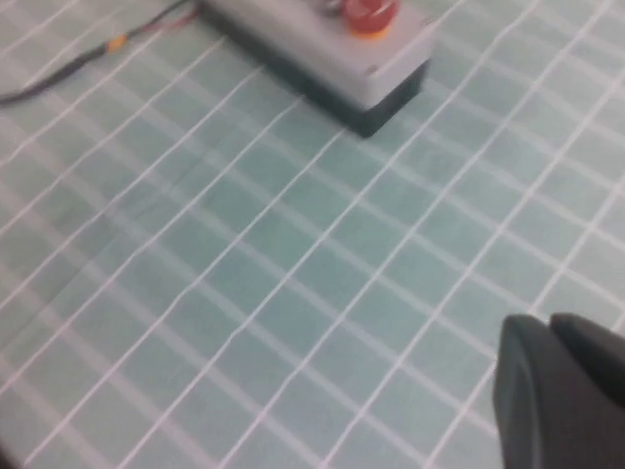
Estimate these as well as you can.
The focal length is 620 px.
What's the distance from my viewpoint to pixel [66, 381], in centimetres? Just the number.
39.3

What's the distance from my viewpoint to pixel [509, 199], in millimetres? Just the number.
452

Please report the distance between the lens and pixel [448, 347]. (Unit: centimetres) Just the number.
39.7

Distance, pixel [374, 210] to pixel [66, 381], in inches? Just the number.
9.3

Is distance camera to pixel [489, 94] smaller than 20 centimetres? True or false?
false

